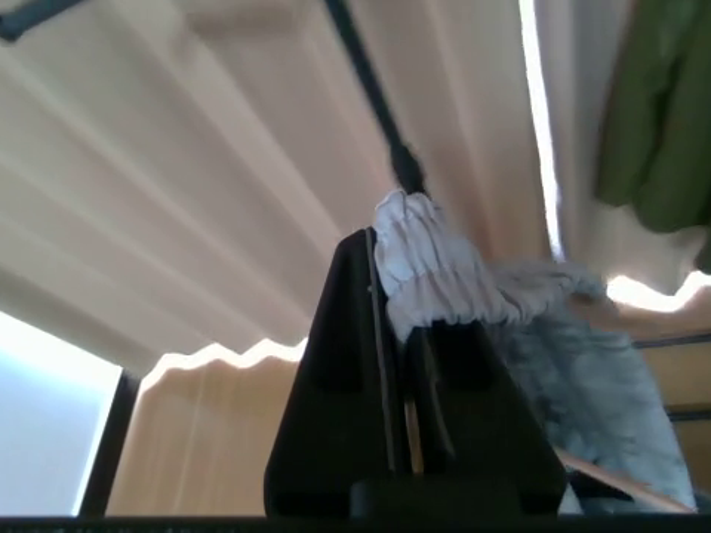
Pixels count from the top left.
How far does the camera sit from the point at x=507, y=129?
0.783 m.
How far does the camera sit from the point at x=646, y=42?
0.605 m.
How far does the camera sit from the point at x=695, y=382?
1.075 m.
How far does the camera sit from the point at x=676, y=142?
0.721 m.
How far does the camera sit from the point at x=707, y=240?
0.835 m.
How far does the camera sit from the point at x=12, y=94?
0.700 m.
